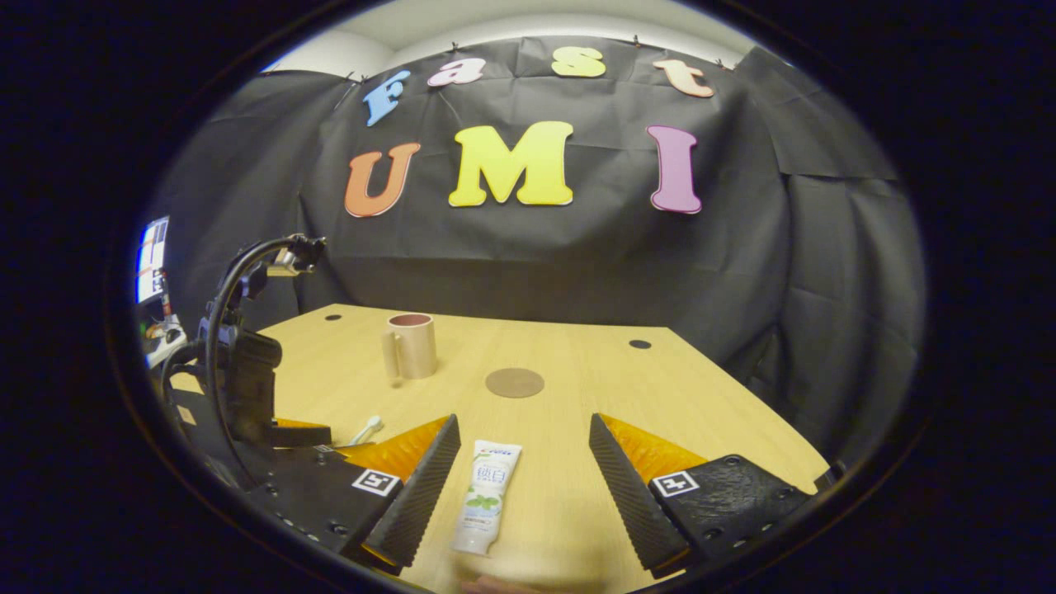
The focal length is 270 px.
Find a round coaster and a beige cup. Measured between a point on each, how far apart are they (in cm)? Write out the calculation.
Round coaster: pixel (511, 382), depth ≈ 40.3 cm
Beige cup: pixel (408, 339), depth ≈ 36.7 cm
Gap across the image ≈ 17.4 cm
Depth gap = 40.3 - 36.7 = 3.6 cm
Total distance = sqrt(gap across the image^2 + depth gap^2) = sqrt(17.4^2 + 3.6^2) = 17.8 cm
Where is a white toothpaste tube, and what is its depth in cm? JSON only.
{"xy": [497, 456], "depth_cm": 23.0}
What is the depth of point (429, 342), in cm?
39.2
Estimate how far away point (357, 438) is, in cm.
22.3
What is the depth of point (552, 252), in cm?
66.9
